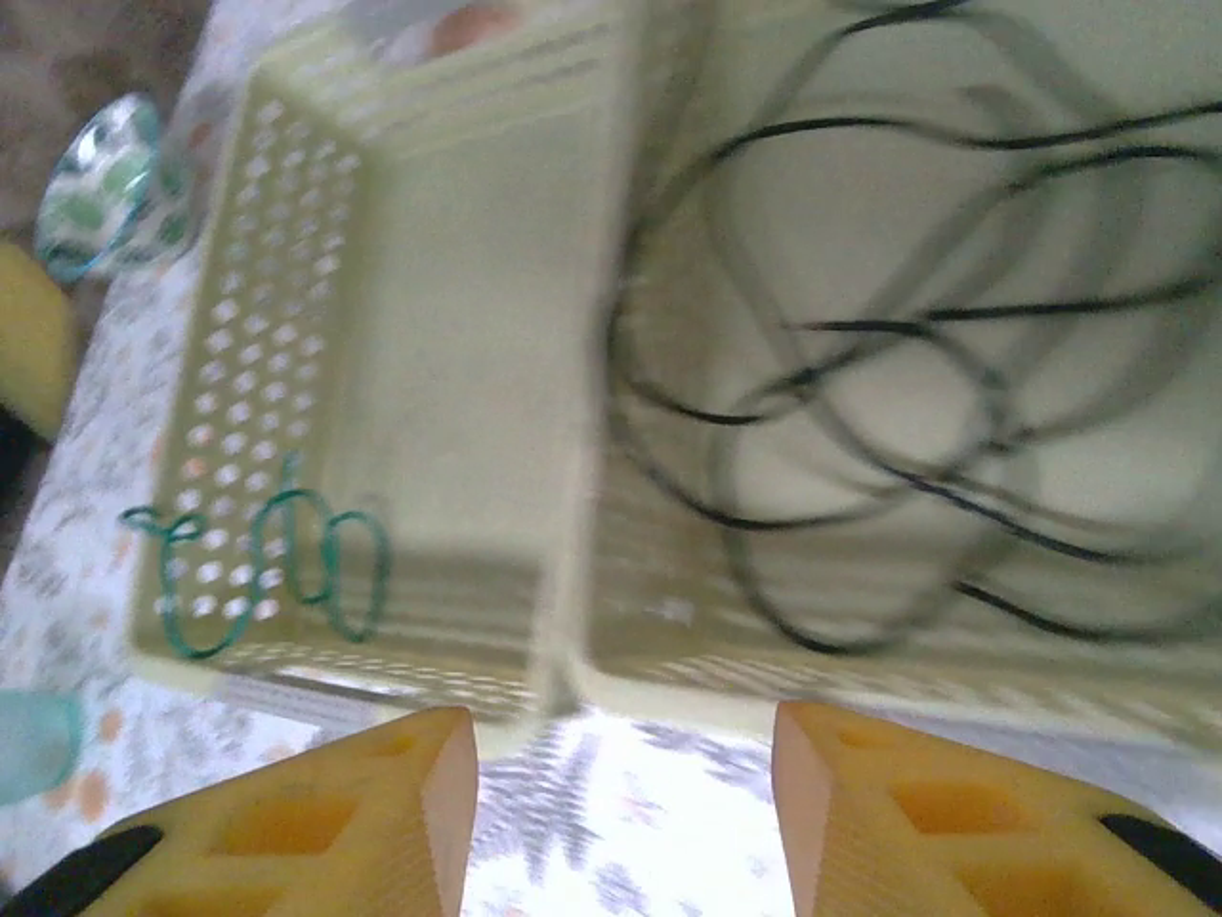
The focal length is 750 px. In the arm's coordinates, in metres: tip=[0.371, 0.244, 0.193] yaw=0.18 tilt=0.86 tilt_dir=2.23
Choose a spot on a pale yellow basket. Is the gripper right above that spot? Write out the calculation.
Pale yellow basket: pixel (829, 211)
Spot straight below the gripper: (875, 704)
Error right in the picture ~ 0.005 m, after correcting for the viewing angle (in raw pixels, the point is left of the landing spot)
Error up in the picture ~ 0.179 m
Picture right, in the arm's axes = (cos(yaw), sin(yaw)) = (cos(0.18), sin(0.18)) = (0.984, 0.179)
Picture up, in the arm's axes = (-sin(yaw), cos(yaw)) = (-0.179, 0.984)
Move = error right * picture right + error up * picture up = 0.005 * (0.984, 0.179) + 0.179 * (-0.179, 0.984) = (-0.027, 0.177) m
New position = tip + move = (0.371, 0.244) + (-0.027, 0.177) = (0.344, 0.421) m
Length of the move = sqrt((-0.027)**2 + 0.177**2) = 0.179 m
Lined up (within 0.02 m)? 0.179 >= 0.02, so no
